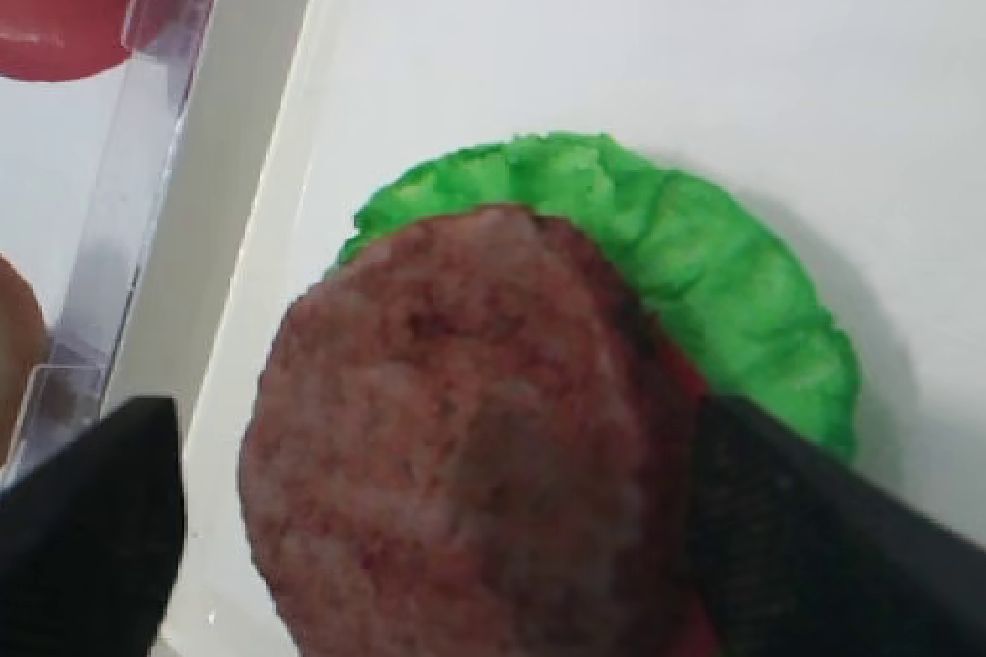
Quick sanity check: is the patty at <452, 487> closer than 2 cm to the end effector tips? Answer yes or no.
No.

